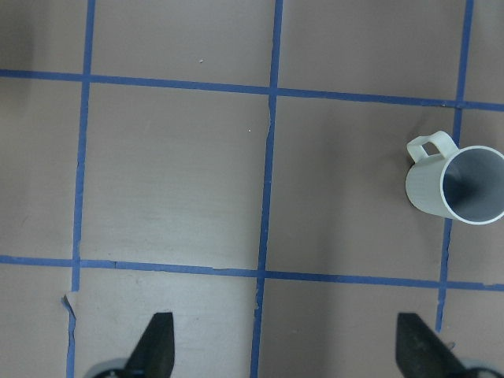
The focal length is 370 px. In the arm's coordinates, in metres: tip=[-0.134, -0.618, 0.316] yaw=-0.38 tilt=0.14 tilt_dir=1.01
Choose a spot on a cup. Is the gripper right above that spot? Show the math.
Cup: pixel (455, 184)
Spot straight below the gripper: (260, 240)
Offset right in the image: about 0.256 m
Offset up in the image: about 0.068 m
Image right, in the arm's axes = (cos(yaw), sin(yaw)) = (cos(-0.38), sin(-0.38)) = (0.929, -0.371)
Image up, in the arm's axes = (-sin(yaw), cos(yaw)) = (0.371, 0.929)
Move = offset right * image right + offset up * image up = 0.256 * (0.929, -0.371) + 0.068 * (0.371, 0.929) = (0.263, -0.032) m
New position = tip + move = (-0.134, -0.618) + (0.263, -0.032) = (0.129, -0.650) m
Length of the move = sqrt(0.263^2 + (-0.032)^2) = 0.265 m
Lined up (within 0.02 m)? 0.265 >= 0.02, so no
